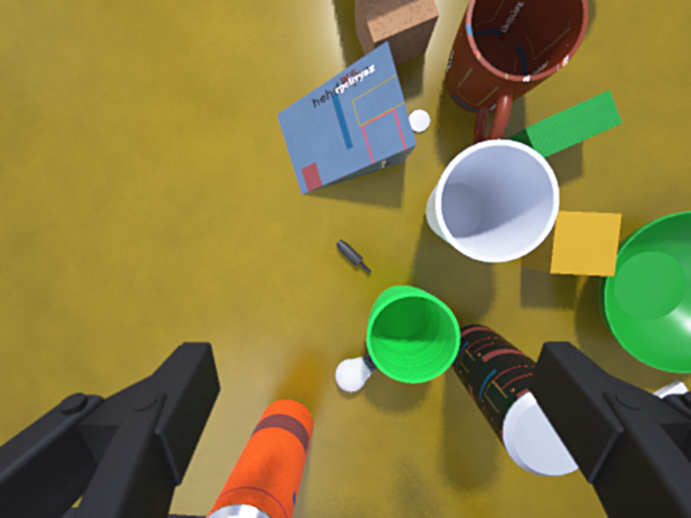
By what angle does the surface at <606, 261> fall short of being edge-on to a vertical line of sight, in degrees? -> 90 deg
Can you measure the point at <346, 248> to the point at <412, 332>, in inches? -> 4.0 inches
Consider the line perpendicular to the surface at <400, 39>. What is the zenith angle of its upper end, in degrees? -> 89 deg
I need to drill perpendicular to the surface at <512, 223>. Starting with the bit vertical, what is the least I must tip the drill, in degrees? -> 83 deg
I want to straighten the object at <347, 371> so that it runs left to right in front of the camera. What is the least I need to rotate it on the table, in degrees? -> 34 deg
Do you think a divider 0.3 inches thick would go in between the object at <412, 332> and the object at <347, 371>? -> yes
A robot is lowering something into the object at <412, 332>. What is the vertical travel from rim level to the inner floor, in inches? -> 2.9 inches
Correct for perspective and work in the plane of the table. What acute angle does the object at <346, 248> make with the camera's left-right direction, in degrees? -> 44 deg
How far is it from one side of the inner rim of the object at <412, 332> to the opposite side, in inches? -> 2.4 inches
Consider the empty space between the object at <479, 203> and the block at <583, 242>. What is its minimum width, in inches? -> 1.2 inches
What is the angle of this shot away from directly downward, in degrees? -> 6 deg
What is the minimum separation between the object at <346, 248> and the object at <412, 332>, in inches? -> 0.8 inches
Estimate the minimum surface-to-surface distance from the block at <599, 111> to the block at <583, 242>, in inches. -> 1.6 inches
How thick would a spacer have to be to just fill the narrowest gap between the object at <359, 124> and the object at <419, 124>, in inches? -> 0.5 inches
